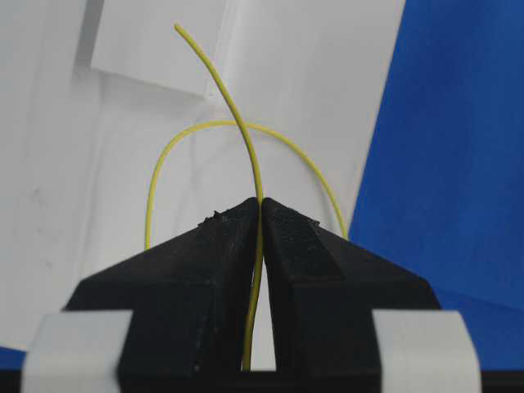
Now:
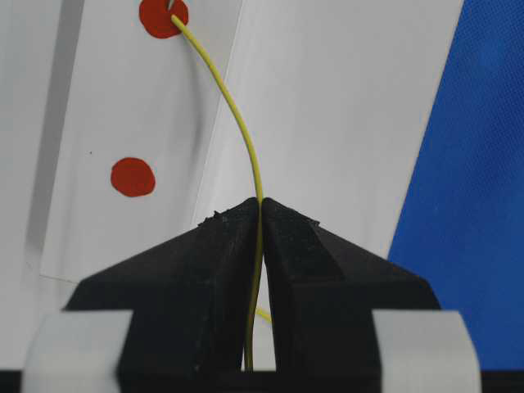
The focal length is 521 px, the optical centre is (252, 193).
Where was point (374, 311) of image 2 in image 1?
on the gripper
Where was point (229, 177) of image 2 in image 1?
[245, 18]
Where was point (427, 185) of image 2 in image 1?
[410, 32]
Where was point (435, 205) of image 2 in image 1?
[417, 50]
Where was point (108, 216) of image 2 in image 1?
[147, 28]
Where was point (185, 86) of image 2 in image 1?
out of view
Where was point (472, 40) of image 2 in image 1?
out of view
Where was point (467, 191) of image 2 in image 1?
[443, 38]
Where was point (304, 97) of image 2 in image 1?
out of view
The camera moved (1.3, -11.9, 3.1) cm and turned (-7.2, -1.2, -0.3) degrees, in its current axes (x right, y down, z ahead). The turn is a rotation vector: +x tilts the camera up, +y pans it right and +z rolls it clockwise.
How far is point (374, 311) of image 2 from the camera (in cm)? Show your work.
Match in image 1: it moves with the camera, so can't triangulate
Depth ≈ 7.0 cm
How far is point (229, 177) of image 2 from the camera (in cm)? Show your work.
Match in image 1: (245, 18)
Lens distortion: small
Corrected for the turn = (245, 18) rotated by (7.2, 1.2, 0.3) degrees = (257, -58)
Disparity in y = -58 - 177 = -235 px
Pixels from centre = -58 - 193 = -251 px
Depth = (focal length * move down - pixels from centre * move ahead) / disparity = (521 * (-11.9) - (-251) * 3.1) / (-235) = (-6199.9 - (-778.1)) / (-235) = -5421.8 / (-235) = 23.1 cm
